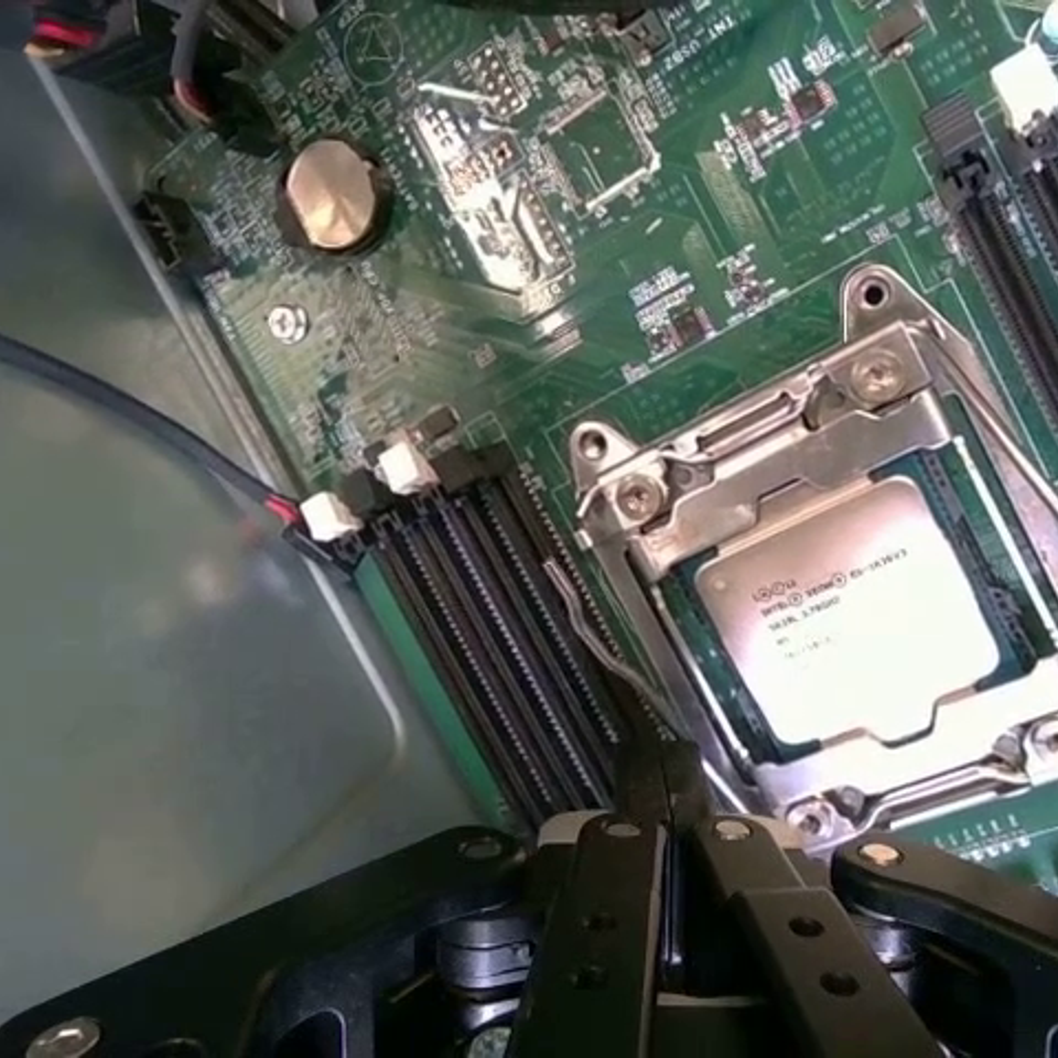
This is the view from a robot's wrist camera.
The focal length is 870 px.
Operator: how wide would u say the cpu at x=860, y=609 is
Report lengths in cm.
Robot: around 4 centimetres
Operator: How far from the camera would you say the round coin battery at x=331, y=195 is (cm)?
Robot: around 17 centimetres
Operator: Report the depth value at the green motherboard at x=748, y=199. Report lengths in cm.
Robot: around 15 centimetres
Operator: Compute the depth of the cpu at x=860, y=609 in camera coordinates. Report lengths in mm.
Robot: around 152 millimetres
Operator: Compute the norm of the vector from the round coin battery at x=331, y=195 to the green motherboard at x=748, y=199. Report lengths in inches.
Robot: around 3 inches
